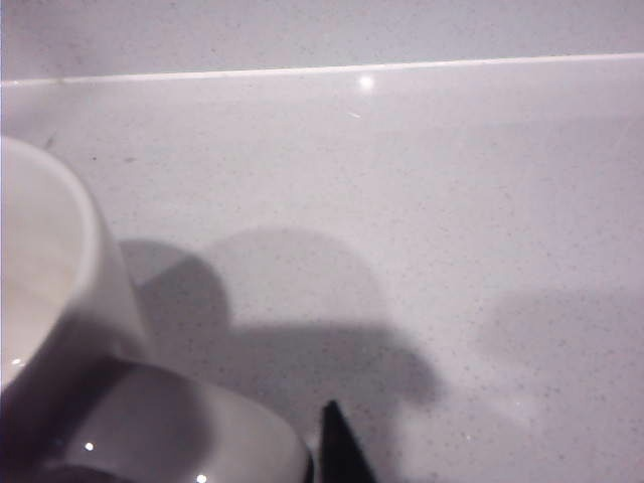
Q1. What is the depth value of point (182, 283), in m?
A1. 0.187m or so.

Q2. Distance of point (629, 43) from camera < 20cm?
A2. No

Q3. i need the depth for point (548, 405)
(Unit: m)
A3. The camera is 0.157m from point (548, 405).

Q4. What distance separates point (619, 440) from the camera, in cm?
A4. About 14.9cm.

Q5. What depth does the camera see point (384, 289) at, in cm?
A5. Somewhere near 18.8cm.

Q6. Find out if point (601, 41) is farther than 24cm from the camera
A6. Yes

